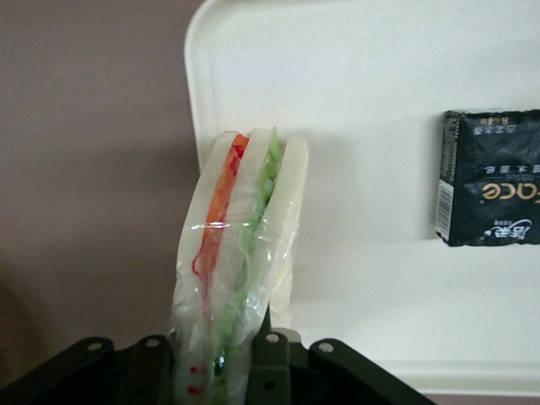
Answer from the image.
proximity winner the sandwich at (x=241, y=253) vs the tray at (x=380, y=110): The sandwich
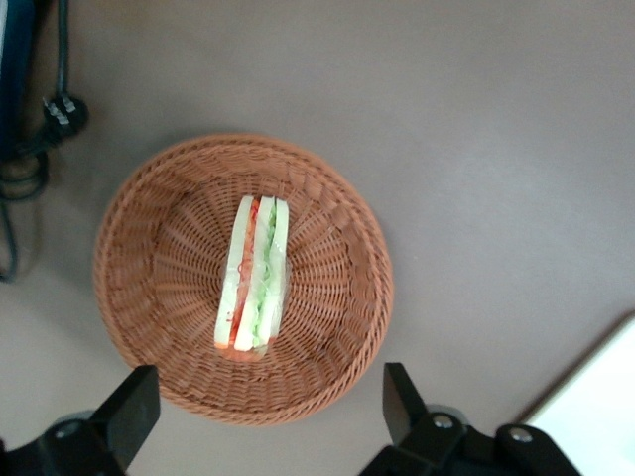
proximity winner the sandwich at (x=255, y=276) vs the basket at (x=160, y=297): The sandwich
